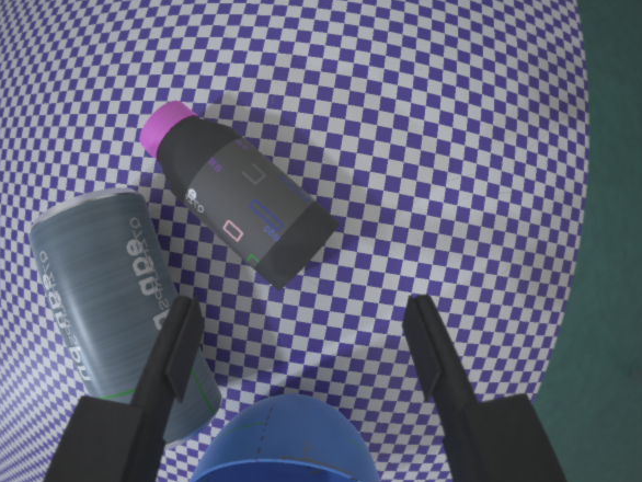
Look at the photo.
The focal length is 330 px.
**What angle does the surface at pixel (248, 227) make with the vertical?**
76 degrees

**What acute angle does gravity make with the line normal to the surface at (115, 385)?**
11 degrees

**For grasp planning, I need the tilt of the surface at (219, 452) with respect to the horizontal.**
89 degrees

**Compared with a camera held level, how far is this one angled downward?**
85 degrees

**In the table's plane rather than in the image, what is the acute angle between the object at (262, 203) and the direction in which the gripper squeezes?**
42 degrees

